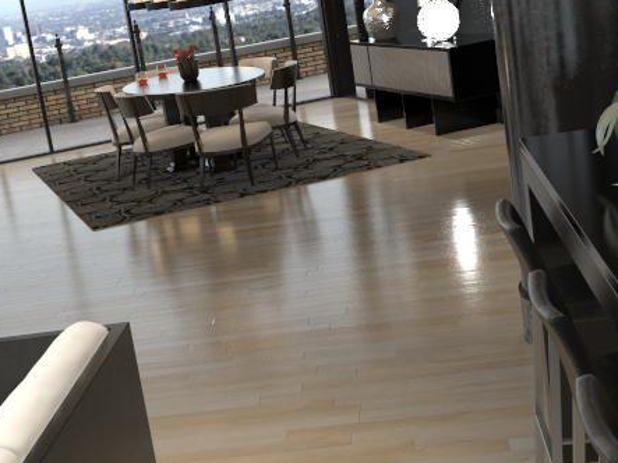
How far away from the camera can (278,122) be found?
34.3ft

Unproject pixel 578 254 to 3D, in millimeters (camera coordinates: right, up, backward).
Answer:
(613, -54, -2861)

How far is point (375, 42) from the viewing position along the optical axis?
11594 millimetres

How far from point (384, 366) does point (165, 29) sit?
8962 millimetres

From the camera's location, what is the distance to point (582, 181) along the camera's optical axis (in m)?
3.21

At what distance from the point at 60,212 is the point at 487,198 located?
363cm

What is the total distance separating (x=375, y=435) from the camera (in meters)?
4.51

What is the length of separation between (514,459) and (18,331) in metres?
3.33

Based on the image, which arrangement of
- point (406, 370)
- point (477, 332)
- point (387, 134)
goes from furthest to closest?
point (387, 134) > point (477, 332) > point (406, 370)

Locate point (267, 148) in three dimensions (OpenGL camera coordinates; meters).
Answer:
(-0.39, 0.76, -11.30)

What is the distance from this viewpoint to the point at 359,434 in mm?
4548

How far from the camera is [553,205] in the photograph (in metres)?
3.24

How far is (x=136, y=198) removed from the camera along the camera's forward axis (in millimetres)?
9829

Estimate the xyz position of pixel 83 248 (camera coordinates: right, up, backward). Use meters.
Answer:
(-1.55, -0.12, -8.38)

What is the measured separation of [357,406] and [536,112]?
1342mm

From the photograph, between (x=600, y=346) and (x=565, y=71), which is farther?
(x=565, y=71)

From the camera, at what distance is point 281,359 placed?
5508mm

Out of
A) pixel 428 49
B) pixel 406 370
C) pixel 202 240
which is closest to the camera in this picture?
pixel 406 370

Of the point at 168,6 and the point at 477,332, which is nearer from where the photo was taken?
the point at 477,332

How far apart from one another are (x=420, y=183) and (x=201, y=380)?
3789 millimetres

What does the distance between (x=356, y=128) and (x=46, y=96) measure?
3.66 metres

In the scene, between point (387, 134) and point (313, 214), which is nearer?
point (313, 214)

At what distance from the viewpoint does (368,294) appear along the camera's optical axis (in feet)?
20.6
